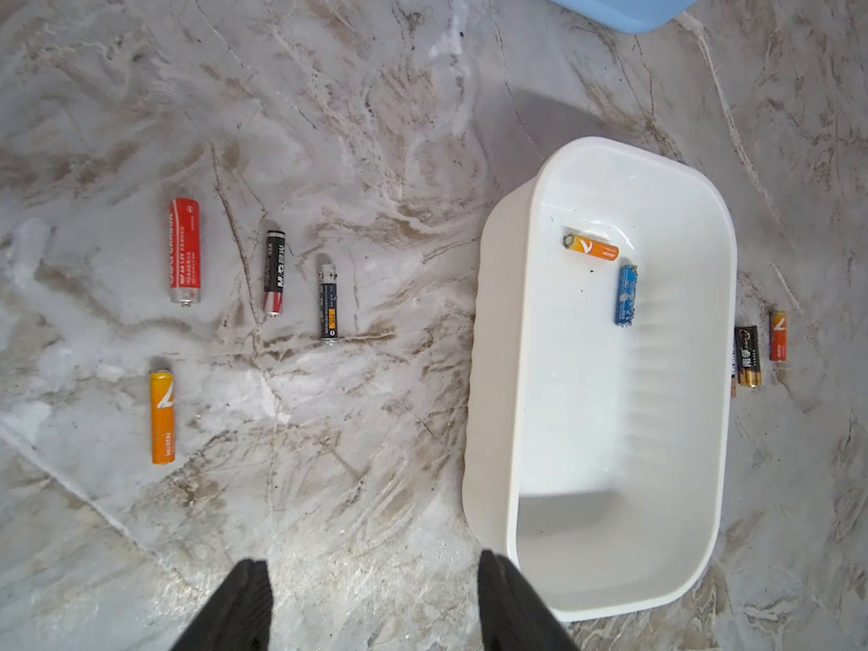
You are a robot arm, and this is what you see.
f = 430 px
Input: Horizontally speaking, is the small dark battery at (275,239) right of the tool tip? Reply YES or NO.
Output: NO.
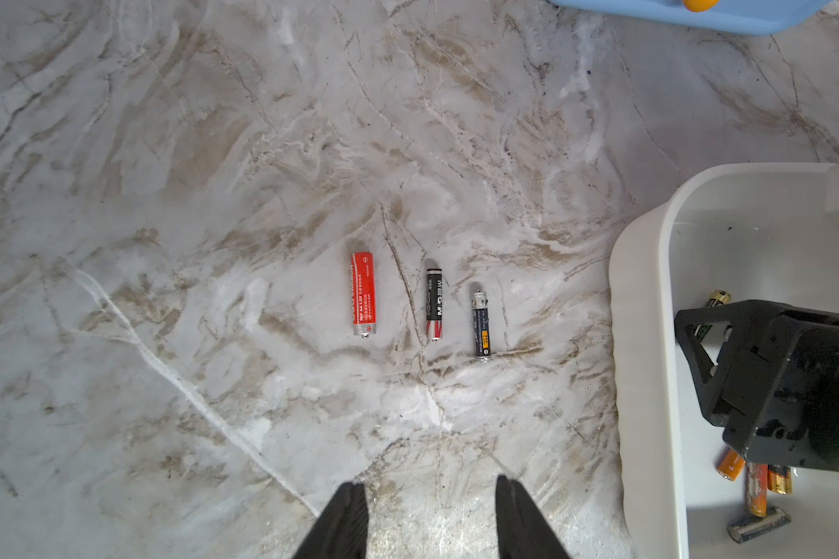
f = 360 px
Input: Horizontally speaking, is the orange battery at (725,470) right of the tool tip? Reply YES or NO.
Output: YES.
